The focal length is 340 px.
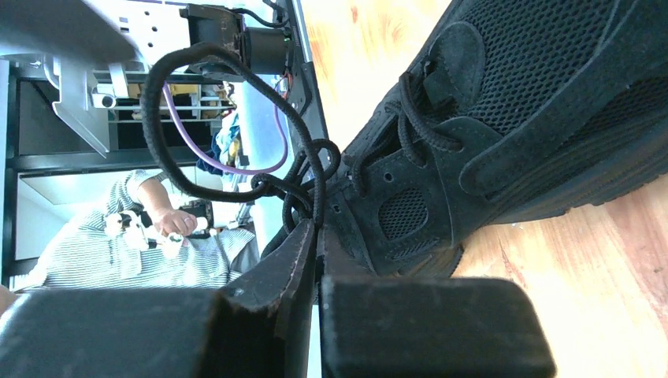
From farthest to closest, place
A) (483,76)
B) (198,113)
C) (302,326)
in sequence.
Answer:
(198,113) > (483,76) > (302,326)

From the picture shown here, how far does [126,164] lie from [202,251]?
10.238 ft

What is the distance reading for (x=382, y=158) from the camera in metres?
0.138

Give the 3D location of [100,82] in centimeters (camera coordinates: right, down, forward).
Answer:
(-57.7, -26.3, 83.9)

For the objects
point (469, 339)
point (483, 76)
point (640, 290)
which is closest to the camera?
point (469, 339)

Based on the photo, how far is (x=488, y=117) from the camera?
0.106 m

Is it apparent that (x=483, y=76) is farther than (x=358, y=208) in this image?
No

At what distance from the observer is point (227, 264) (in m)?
1.029

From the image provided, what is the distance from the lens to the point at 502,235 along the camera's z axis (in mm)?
190

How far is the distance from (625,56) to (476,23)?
0.040 meters

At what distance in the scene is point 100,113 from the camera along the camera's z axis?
0.902 m

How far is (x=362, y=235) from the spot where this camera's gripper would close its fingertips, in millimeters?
22

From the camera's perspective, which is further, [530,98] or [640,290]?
[640,290]

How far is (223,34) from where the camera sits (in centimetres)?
41.9

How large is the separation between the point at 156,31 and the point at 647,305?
0.467m

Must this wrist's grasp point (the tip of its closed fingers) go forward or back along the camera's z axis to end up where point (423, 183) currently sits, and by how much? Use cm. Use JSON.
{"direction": "back", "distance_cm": 2.0}

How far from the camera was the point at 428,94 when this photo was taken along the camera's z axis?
0.128 metres

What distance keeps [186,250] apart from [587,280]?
3.440ft

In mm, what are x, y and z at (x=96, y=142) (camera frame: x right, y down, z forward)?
(-617, -118, 883)

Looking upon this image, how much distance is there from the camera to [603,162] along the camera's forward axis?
0.365ft

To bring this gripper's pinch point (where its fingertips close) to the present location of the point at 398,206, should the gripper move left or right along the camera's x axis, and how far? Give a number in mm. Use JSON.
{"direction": "right", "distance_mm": 34}

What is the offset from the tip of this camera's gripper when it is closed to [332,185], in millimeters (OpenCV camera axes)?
(7, -19, 7)

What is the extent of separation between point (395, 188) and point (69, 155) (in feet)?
13.318

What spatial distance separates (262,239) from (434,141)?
0.759m

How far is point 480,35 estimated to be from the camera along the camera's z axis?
105 mm

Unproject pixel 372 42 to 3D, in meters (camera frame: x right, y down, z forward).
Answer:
(0.037, -0.127, 0.297)

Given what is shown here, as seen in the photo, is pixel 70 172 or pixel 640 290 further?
pixel 70 172
